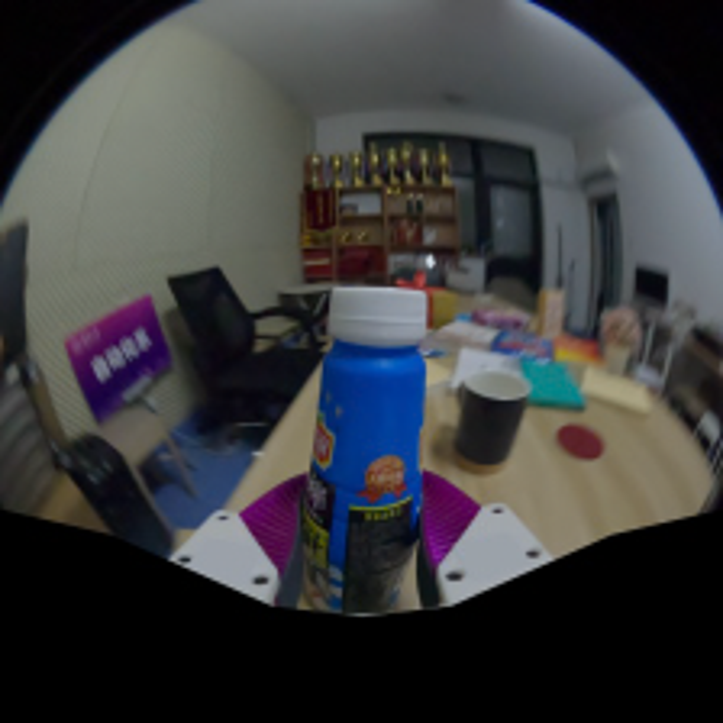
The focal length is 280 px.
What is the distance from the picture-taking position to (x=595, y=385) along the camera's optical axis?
0.460m

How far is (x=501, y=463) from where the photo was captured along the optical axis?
0.292 metres

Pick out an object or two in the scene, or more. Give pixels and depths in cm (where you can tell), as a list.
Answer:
- dark cup [488, 414]: 27.7 cm
- purple sign [121, 350]
- blue bottle [372, 437]: 8.5 cm
- wooden table [614, 469]
- shelf [382, 201]: 277.9 cm
- teal sheet [553, 385]: 46.2 cm

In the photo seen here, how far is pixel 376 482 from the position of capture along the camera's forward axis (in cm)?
8.6

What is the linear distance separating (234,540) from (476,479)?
0.938ft

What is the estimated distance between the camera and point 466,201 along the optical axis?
9.423ft

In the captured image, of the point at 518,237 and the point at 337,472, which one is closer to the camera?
the point at 337,472

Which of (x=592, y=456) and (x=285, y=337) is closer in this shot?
(x=592, y=456)

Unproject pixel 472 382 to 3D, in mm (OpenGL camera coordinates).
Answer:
(125, -26, -306)

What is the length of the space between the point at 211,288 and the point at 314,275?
1854mm

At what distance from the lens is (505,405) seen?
10.57 inches

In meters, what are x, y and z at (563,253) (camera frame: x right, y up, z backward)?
(2.721, 1.450, -2.895)

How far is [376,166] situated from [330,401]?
3.370 meters

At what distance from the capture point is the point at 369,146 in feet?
8.929

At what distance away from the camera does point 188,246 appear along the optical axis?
1352mm

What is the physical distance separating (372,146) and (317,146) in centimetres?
68.5

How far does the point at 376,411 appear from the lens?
8.4 centimetres

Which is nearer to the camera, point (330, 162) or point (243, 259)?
point (243, 259)
